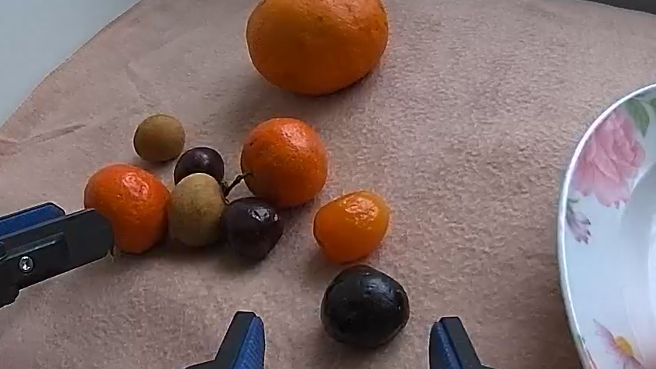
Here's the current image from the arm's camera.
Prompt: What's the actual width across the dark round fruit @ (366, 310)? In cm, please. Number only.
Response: 2.6

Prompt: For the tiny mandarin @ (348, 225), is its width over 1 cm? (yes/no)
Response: Yes.

